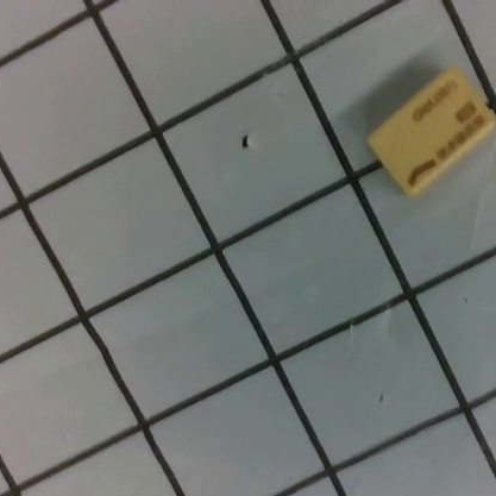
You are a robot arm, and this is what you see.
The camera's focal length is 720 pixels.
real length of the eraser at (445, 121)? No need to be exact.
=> 34 mm
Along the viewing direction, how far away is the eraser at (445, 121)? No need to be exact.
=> 210 mm
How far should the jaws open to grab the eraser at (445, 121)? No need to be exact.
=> 22 mm
